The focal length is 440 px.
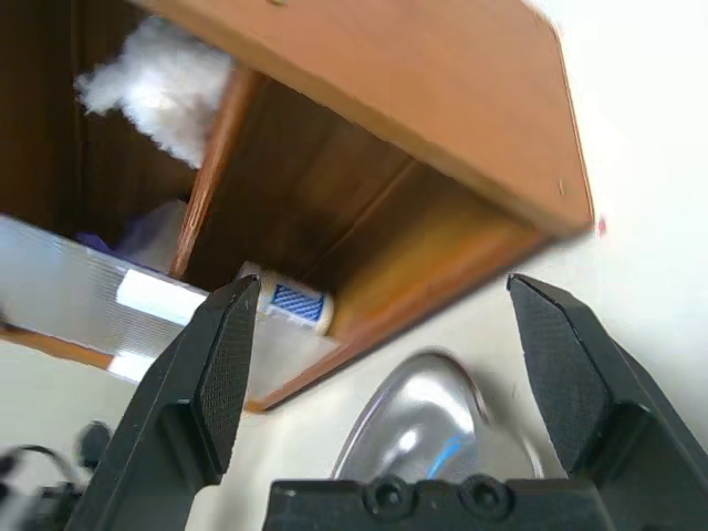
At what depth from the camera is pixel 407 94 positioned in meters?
0.185

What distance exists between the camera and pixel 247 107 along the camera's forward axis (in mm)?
197

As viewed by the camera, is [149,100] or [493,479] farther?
[149,100]

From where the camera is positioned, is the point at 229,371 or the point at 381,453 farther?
the point at 381,453

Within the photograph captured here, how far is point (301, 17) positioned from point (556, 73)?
0.617ft

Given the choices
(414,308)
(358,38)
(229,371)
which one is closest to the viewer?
(229,371)

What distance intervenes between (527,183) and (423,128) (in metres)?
0.060

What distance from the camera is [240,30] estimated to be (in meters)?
0.152

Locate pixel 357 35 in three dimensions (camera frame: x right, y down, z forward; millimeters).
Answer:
(4, -97, 184)

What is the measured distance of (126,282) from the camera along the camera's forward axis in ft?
1.014

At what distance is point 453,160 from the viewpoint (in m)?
0.188

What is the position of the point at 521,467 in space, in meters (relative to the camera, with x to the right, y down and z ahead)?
(0.058, 0.068, 0.146)

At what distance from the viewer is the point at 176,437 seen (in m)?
0.069

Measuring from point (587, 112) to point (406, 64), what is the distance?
0.130 metres

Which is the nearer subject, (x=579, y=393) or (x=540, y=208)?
(x=579, y=393)

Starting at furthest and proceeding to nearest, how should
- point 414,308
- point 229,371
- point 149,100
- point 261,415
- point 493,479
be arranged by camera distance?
point 261,415 > point 414,308 > point 149,100 > point 229,371 > point 493,479

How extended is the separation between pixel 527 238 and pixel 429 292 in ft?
0.240

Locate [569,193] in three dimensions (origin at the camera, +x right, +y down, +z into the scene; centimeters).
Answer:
(11.0, -3.6, 21.7)

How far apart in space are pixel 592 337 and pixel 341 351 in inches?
11.67

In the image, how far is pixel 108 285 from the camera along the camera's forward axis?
0.335 m

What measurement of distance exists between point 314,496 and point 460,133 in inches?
6.63

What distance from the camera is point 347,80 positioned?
0.558 feet

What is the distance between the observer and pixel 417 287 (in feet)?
0.962
